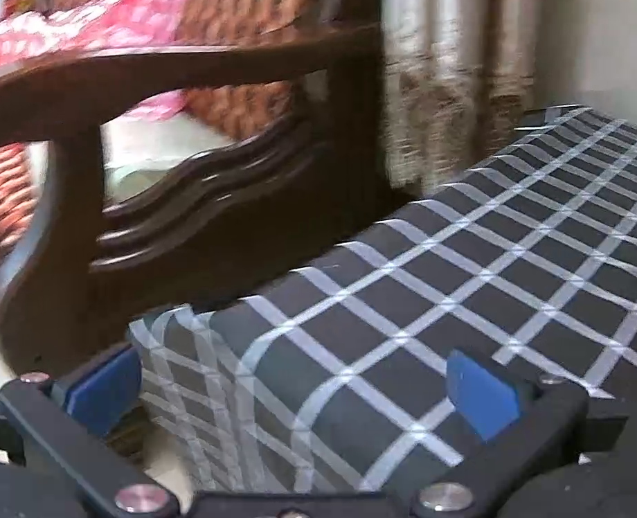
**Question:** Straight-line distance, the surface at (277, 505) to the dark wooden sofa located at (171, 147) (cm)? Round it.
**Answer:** 70 centimetres.

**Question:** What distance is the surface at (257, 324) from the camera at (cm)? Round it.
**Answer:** 28 centimetres.

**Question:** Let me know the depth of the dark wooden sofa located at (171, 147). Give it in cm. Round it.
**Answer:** 70 centimetres.

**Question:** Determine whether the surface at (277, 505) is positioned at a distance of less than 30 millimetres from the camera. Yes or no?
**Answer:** No.

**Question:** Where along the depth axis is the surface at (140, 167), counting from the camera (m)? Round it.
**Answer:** 0.62 metres.

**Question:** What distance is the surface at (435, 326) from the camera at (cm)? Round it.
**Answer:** 27 centimetres.

